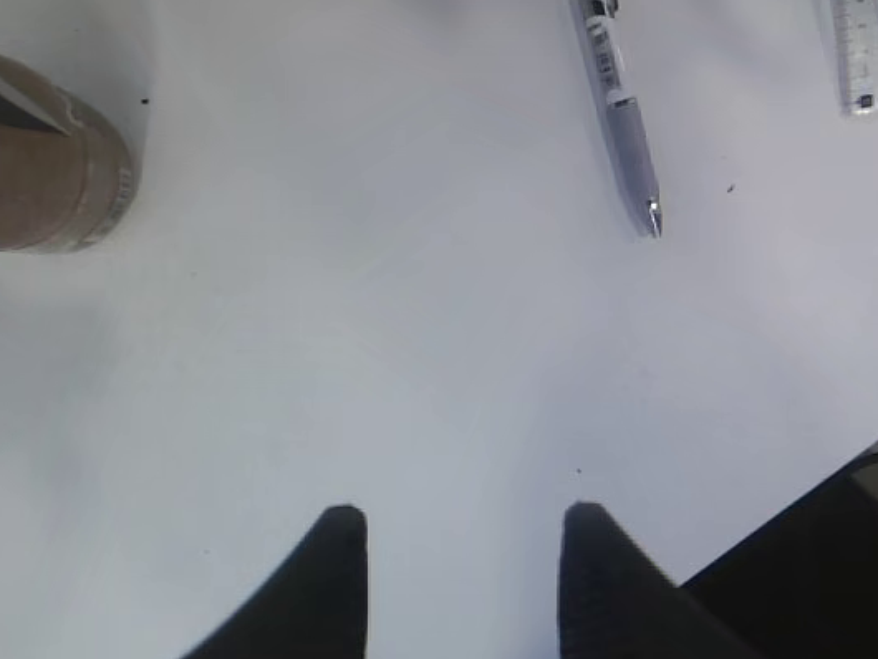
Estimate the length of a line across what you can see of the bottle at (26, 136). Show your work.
Actual size ≈ 5.4 cm
Endpoints: (26, 67), (26, 250)
Size in the image = 250 - 67 = 183 px
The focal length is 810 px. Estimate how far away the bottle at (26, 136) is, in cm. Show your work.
Depth = focal length · actual size / size in the image = 810 · 5.4 / 183 = 23.9 cm
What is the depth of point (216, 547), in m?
0.334
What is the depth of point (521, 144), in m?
0.329
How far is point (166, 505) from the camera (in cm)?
33.0
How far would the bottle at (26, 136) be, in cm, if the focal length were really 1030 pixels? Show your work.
Depth = focal length · actual size / size in the image = 1030 · 5.4 / 183 = 30.4 cm
